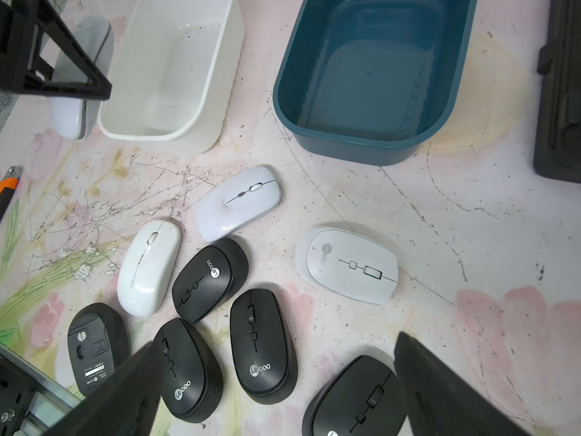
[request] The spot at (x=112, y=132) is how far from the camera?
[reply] I'd estimate 29.8 cm.
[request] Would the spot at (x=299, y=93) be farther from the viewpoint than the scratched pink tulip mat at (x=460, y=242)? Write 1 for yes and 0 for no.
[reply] 1
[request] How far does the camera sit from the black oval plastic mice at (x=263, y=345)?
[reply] Roughly 23.2 cm.
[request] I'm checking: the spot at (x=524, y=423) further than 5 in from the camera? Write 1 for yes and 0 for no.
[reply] 1
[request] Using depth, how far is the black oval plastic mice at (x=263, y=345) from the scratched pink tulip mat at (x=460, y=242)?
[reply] Looks like 20.9 cm.
